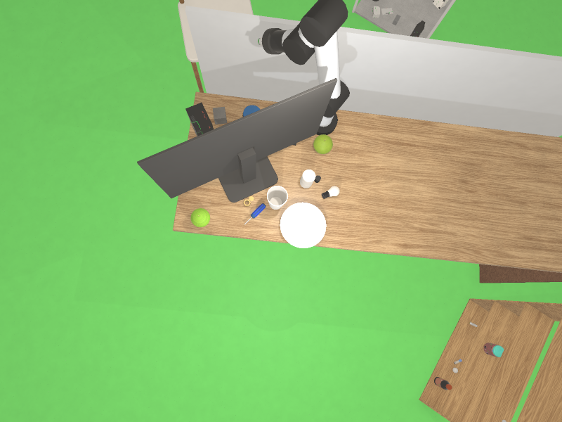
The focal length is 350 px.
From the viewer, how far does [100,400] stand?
2.071m

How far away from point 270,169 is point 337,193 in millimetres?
289

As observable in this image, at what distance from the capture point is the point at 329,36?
1004mm

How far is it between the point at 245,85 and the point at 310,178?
2.090 feet

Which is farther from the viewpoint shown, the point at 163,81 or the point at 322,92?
the point at 163,81

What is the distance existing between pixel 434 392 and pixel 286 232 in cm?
161.5

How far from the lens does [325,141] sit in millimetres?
1419

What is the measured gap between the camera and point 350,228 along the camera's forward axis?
4.680ft

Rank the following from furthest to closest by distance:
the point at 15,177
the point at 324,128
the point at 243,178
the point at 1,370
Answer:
the point at 15,177
the point at 1,370
the point at 324,128
the point at 243,178

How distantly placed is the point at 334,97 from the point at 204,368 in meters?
1.747

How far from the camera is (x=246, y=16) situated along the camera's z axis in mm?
1267

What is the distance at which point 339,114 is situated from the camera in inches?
60.20

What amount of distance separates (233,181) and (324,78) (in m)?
0.526

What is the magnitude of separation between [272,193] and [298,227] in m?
0.170

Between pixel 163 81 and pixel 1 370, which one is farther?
pixel 163 81

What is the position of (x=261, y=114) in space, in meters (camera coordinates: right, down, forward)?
(-0.054, -0.267, 0.984)

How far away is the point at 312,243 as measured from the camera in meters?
1.387

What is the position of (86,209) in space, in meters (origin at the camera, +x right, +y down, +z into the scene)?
(-1.265, -0.007, 2.295)

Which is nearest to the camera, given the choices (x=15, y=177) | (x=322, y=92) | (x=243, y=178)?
(x=322, y=92)

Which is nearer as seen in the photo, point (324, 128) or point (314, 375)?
point (324, 128)

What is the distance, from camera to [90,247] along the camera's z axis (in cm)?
224.7

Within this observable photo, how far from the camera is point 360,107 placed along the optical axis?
1.785m

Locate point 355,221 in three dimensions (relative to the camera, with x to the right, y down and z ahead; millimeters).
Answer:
(303, 44, 1434)
